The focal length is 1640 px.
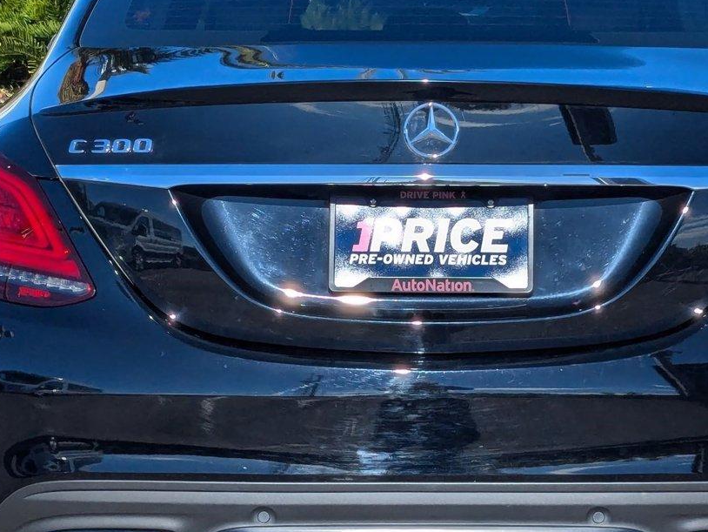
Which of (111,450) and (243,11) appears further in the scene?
(243,11)

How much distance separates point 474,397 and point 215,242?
539 millimetres

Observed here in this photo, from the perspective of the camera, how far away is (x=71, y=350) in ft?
9.74

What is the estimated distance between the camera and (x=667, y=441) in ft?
9.45

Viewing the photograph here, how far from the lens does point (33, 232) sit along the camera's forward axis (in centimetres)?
303

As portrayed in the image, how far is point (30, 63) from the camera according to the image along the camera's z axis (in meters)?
12.5

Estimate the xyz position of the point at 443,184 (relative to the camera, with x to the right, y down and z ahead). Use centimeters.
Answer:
(16, -14, 287)

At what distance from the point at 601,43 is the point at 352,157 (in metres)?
0.74

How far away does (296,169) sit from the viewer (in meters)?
2.90

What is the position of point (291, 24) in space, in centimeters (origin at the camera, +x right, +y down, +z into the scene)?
(-13, -52, 353)

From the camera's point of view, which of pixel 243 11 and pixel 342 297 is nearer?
pixel 342 297

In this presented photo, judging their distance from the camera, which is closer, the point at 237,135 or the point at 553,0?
the point at 237,135

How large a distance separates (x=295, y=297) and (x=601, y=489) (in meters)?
0.64

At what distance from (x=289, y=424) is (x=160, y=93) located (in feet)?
2.19

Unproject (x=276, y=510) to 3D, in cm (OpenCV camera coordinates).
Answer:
(-14, 43, 291)

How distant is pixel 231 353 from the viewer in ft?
9.62

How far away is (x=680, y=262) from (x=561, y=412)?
34cm

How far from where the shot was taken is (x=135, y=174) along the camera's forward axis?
296cm

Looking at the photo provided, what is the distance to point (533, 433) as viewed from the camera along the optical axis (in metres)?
2.88

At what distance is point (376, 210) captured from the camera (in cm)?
291

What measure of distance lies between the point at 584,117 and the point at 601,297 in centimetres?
33
